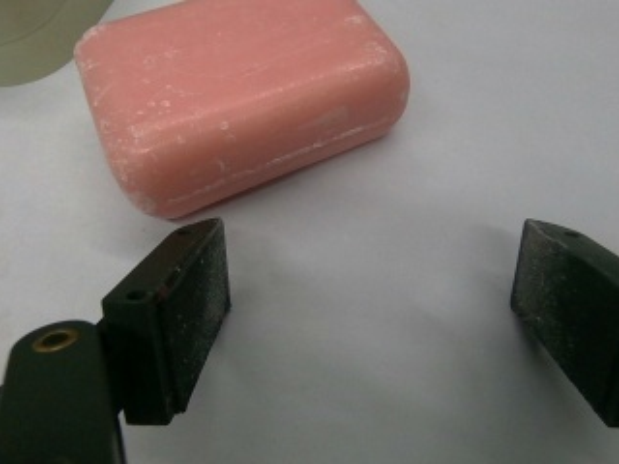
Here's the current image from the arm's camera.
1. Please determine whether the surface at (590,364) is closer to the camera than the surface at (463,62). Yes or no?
yes
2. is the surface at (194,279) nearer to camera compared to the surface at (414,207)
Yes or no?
yes
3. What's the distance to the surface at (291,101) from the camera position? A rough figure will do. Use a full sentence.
The surface at (291,101) appears at a camera distance of 4 in.
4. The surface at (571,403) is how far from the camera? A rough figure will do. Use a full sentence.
Looking through the camera, the surface at (571,403) is about 4 in away.
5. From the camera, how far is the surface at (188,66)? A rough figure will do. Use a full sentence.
The surface at (188,66) is at a depth of 4 in.
